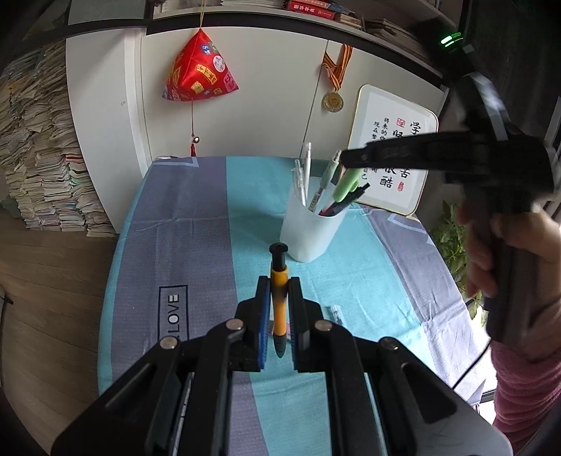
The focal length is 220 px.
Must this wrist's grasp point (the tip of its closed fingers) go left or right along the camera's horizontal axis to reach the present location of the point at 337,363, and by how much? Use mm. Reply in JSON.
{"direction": "right", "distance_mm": 18}

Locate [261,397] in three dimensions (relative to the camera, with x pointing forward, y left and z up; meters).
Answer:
(0.173, 0.022, -0.175)

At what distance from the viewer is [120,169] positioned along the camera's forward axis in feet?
1.772

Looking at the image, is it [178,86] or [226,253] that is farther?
[178,86]

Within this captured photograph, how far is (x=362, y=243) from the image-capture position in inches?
13.53

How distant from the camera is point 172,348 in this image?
6.3 centimetres

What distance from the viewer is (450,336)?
23.8 cm

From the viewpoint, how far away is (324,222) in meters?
0.244

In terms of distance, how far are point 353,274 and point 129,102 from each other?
2.234ft

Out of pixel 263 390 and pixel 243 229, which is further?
pixel 243 229

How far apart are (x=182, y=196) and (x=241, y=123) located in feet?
1.192

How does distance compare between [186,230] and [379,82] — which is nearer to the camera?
[186,230]

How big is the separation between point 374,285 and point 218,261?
0.747 feet

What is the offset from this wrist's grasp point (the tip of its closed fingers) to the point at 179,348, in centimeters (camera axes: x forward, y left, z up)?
(-6.6, 3.8, -1.0)

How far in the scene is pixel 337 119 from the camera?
623mm

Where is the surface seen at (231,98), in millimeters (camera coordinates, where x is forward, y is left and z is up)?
(520, 143, 374)

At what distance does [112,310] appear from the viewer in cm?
19.4

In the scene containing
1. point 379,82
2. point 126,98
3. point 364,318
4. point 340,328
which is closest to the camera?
point 340,328

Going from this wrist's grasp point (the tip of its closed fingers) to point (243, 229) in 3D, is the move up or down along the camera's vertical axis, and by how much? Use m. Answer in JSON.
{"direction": "up", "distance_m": 0.035}

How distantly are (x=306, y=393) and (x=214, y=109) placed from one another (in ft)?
2.208

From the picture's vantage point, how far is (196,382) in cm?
4.9

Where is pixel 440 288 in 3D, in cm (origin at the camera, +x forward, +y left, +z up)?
(30.4, -28.9, -10.7)

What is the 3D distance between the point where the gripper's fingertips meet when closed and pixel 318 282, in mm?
165

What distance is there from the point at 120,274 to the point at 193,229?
13.1 cm

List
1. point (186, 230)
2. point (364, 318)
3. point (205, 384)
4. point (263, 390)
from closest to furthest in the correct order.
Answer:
point (205, 384) → point (263, 390) → point (364, 318) → point (186, 230)

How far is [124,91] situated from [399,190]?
72.3 centimetres

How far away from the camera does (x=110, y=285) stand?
21.3 centimetres
